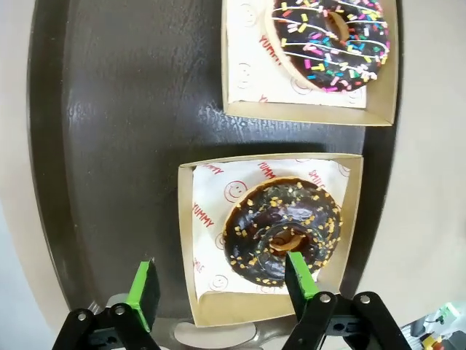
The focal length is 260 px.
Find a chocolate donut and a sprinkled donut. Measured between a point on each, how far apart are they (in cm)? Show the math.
Chocolate donut: at (287, 214), depth ≈ 17.7 cm
Sprinkled donut: at (329, 63), depth ≈ 14.6 cm
Offset across the image ≈ 9.9 cm
Depth offset = 17.7 - 14.6 = 3.1 cm
Distance = √(offset across the image² + depth offset²) = √(9.9² + 3.1²) = 10.4 cm
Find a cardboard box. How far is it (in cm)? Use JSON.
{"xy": [217, 309], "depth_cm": 21.6}
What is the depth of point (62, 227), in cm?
19.1
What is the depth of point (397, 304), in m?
0.310
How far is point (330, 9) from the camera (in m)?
0.139
